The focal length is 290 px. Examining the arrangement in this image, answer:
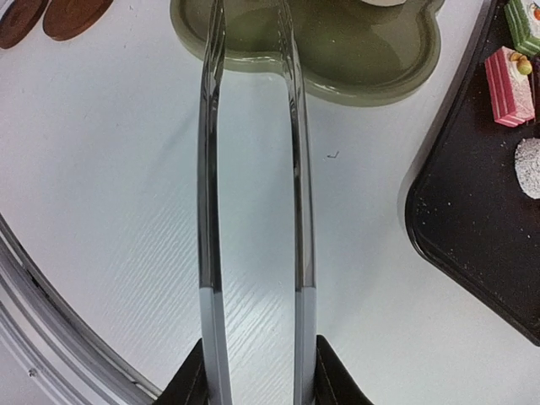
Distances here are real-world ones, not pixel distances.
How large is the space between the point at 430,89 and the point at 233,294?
9.28 inches

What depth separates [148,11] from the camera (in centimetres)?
23.5

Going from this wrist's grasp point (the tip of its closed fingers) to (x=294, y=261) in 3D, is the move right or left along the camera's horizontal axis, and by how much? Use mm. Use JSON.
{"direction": "right", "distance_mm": 23}

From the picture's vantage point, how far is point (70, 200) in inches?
9.02

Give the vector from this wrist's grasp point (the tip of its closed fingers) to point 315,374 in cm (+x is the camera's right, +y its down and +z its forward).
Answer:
(1.6, -0.1, -1.8)

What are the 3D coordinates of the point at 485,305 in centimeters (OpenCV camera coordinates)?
(17.6, 8.1, 17.4)

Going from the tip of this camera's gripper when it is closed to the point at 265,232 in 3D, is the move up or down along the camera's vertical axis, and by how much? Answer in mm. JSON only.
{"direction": "up", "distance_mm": 30}

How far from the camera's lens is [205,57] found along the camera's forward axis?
0.727ft

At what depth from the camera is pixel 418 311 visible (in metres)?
0.199

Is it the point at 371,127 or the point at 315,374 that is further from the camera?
the point at 371,127

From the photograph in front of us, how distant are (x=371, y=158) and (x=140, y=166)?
18.5cm

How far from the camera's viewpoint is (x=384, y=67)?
0.680 ft

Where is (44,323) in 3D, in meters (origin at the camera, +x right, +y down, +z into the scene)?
(-0.221, 0.121, 0.216)

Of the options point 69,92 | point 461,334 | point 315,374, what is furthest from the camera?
point 69,92

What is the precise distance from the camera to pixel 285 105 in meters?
0.217

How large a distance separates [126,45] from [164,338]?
0.274m

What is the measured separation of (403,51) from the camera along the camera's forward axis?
0.676 feet

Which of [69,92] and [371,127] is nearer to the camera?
[371,127]

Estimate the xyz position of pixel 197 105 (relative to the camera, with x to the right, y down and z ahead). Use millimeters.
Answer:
(-55, -80, 224)

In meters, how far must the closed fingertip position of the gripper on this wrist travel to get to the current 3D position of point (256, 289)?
0.118

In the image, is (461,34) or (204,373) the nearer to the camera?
(204,373)

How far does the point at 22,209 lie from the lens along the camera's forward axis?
23.5cm

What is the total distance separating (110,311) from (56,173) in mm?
143

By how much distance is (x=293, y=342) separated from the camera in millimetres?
206

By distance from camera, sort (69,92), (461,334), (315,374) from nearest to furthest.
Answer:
(315,374) < (461,334) < (69,92)

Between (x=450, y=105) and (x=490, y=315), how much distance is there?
0.190 m
